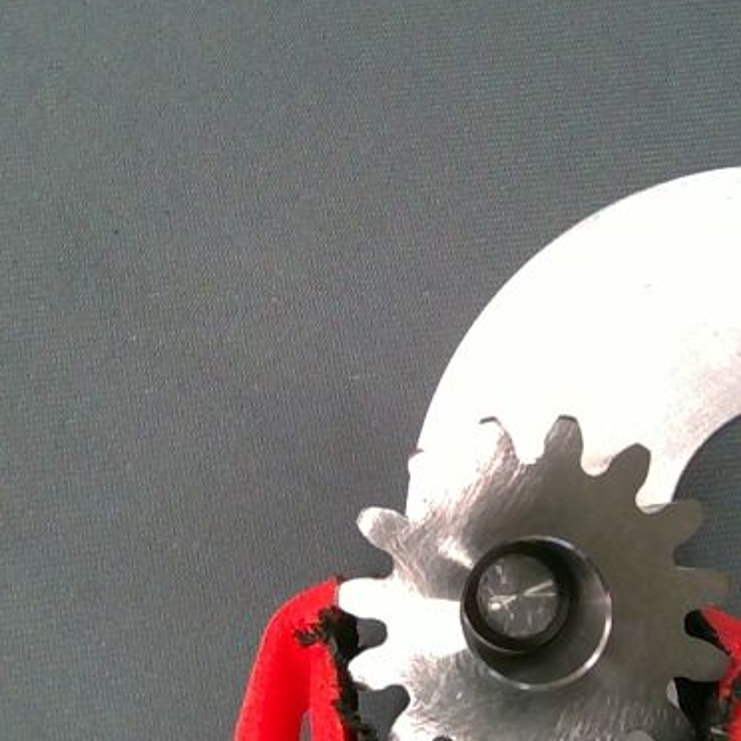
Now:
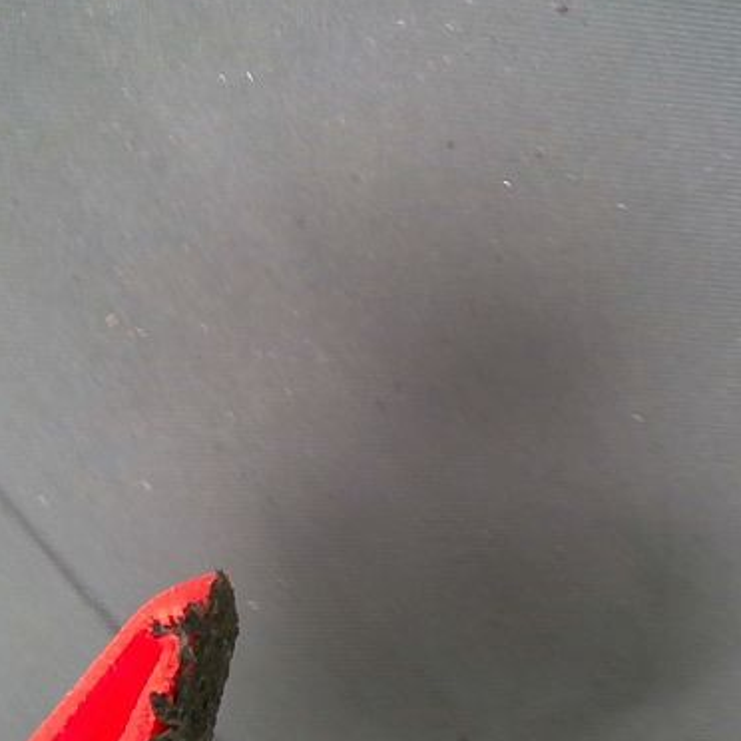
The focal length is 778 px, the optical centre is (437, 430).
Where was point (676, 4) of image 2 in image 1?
out of view
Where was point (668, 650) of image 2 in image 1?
out of view
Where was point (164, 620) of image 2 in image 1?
on the gripper
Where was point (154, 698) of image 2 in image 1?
on the gripper
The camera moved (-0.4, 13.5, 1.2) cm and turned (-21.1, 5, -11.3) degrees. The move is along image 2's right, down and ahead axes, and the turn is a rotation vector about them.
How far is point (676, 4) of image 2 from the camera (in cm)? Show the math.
Match in image 1: out of view, so can't triangulate
Depth ≈ 14.8 cm
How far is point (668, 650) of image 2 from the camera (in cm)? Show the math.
Match in image 1: out of view, so can't triangulate
Depth ≈ 17.7 cm
